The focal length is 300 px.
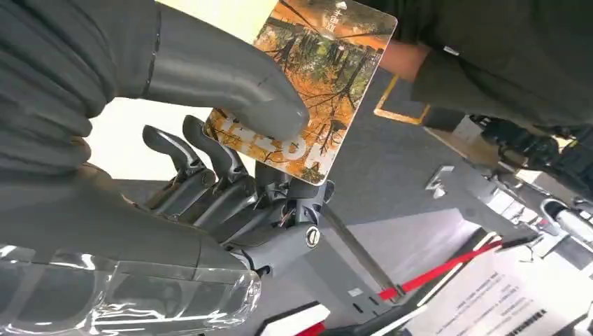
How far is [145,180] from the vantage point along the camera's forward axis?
19.59 inches

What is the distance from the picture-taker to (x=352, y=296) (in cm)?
119.7

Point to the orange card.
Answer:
(311, 85)

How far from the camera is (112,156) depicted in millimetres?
440

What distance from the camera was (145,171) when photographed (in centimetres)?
48.6

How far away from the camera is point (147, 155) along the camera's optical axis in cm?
47.0

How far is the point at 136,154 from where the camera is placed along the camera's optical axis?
1.509 ft

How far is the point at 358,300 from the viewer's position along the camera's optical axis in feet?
3.886

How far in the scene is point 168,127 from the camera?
460 mm

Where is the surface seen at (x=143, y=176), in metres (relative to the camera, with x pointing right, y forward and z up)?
(-0.249, 0.489, -0.009)

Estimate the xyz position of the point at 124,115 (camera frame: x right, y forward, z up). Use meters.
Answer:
(-0.239, 0.415, 0.076)
